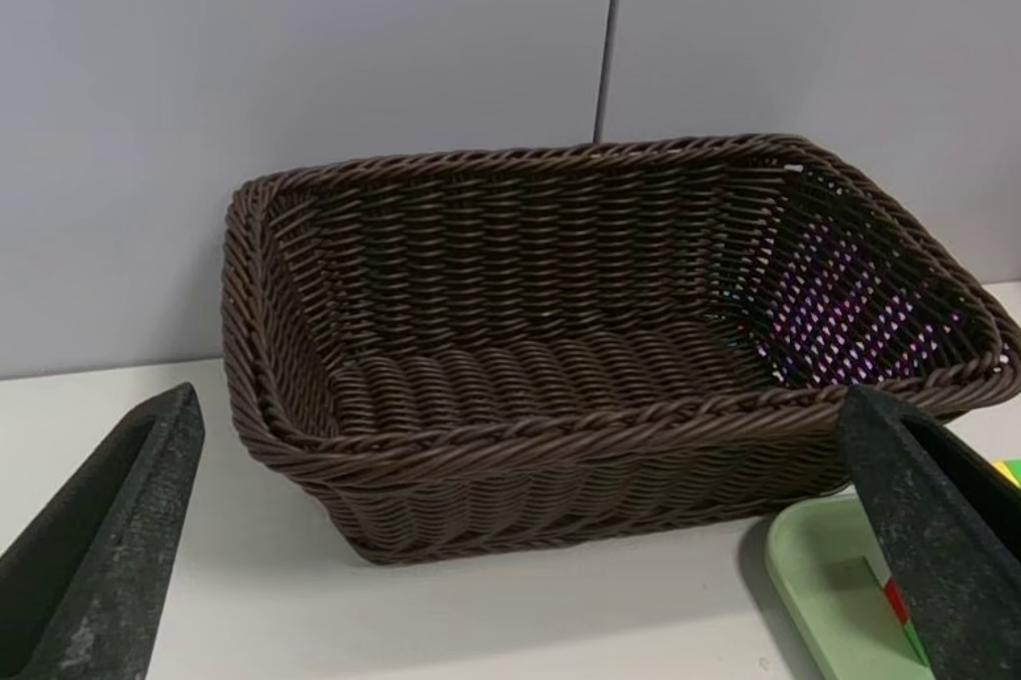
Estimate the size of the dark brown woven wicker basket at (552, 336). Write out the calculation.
Real size ≈ 29.7 cm
Edge pixels: (227, 378), (987, 295)
Apparent size = √((987 − 227)² + (378 − 295)²) = 765 px
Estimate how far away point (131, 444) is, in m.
0.102
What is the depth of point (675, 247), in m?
0.453
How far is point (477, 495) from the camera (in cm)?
31.7
